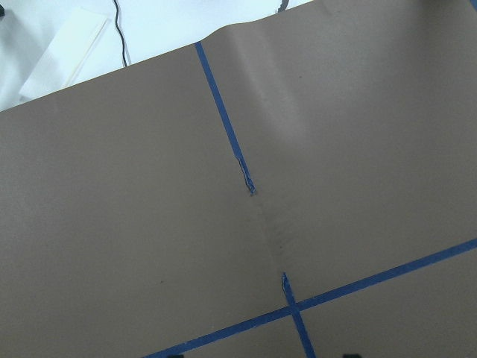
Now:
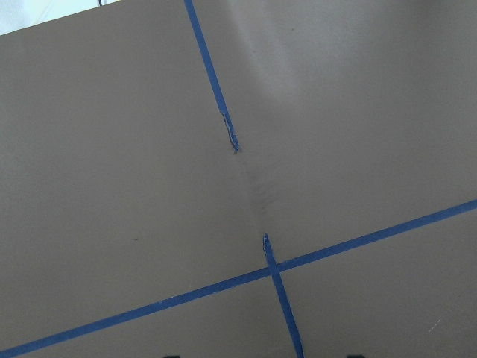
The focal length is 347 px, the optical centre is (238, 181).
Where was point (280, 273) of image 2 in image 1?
[300, 312]
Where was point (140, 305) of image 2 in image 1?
[166, 346]
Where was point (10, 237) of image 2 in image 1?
[46, 283]
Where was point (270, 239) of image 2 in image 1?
[288, 278]
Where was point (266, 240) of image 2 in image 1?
[285, 279]
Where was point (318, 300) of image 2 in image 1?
[339, 338]
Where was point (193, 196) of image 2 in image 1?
[213, 238]
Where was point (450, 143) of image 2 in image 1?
[462, 176]
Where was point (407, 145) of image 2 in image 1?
[418, 181]
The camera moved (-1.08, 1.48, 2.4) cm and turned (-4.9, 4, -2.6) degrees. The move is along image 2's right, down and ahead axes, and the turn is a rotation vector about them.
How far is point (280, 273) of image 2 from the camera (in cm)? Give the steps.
Same point in image 1: (300, 312)
Lens distortion: small
Without the rotation = (300, 312) rotated by (4.9, -4, 2.6) degrees = (269, 280)
Shift in x = 269 - 280 = -11 px
Pixels from centre = 269 - 238 = 31 px
Depth = (focal length * move right - pixels from centre * move ahead) / shift = (347 * (-1.08) - 31 * 2.4) / (-11) = (-374.76 - 74.4) / (-11) = -449.16 / (-11) = 40.8 cm
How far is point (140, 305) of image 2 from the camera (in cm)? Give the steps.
Same point in image 1: (166, 346)
Lens distortion: small
Without the rotation = (166, 346) rotated by (4.9, -4, 2.6) degrees = (137, 310)
Shift in y = 310 - 305 = 5 px, too small to triangulate
Depth by eye ≈ 39.7 cm
